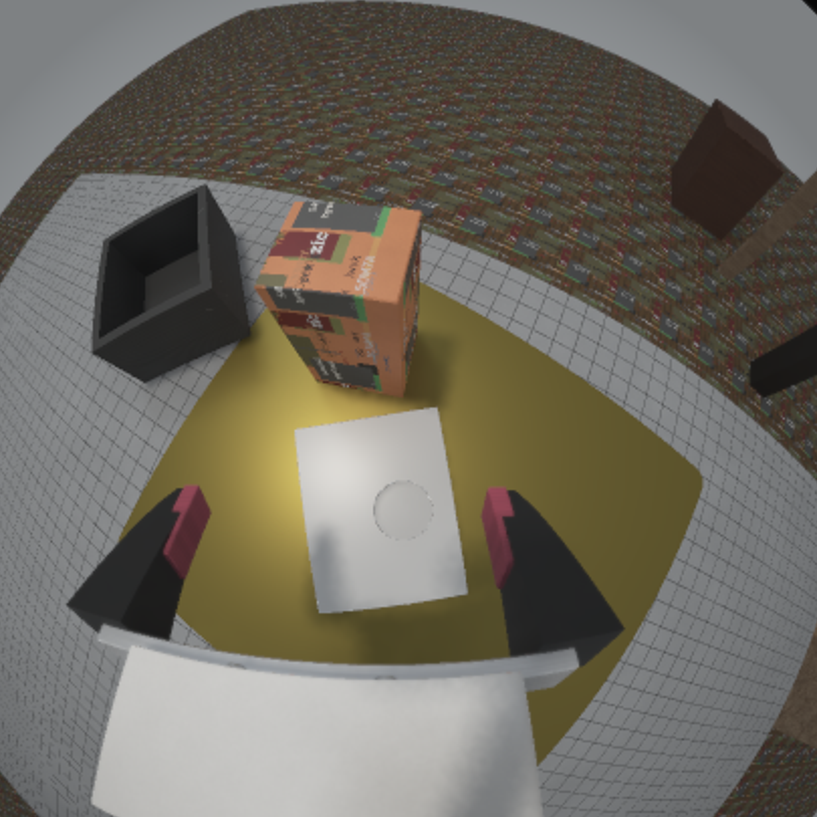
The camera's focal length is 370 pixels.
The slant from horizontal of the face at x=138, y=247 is 90°.
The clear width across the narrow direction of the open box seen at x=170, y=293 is 9.6 cm.
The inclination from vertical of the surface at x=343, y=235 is 90°.
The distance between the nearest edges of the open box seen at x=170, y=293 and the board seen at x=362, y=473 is 9.7 cm.
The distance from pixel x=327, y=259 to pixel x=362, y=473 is 14.5 cm.
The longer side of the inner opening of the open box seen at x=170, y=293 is 11.2 cm.
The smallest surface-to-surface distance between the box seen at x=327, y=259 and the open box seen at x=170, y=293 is 6.9 cm.
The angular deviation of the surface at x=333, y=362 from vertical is 0°.
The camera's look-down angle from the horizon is 74°.
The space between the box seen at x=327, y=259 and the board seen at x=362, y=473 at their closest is 1.3 cm.
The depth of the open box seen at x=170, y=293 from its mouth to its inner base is 6.6 cm.
